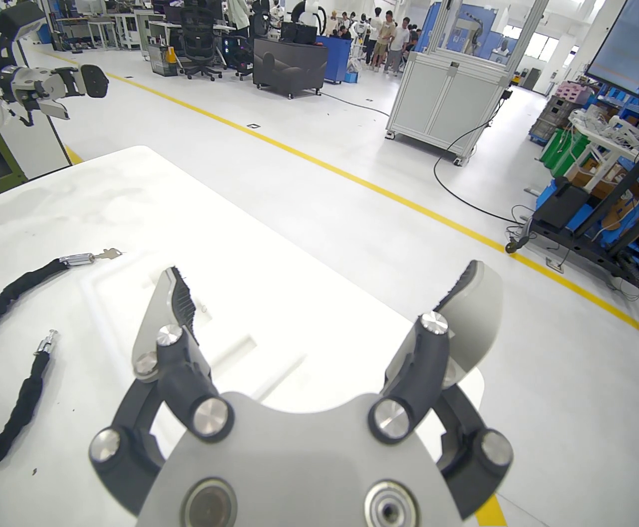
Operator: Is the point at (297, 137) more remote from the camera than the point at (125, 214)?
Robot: Yes
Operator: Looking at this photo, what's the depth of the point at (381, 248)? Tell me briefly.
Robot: I'd estimate 146 cm.
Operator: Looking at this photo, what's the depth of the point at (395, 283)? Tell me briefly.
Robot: Somewhere near 128 cm.
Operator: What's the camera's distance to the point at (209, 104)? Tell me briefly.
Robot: Close to 283 cm.
